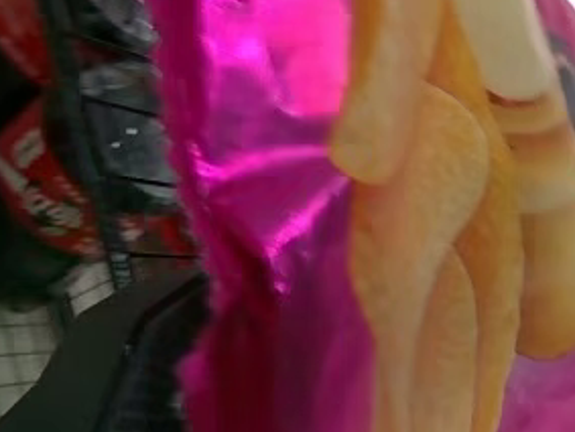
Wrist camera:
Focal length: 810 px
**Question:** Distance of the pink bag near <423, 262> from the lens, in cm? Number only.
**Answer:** 9.0

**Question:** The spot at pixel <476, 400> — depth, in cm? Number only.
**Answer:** 9.7

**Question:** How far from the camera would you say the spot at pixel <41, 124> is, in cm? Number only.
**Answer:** 31.1

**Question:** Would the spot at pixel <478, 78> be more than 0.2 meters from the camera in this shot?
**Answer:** no

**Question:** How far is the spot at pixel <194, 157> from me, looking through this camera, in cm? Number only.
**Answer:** 7.4

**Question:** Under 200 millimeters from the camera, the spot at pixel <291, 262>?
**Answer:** yes

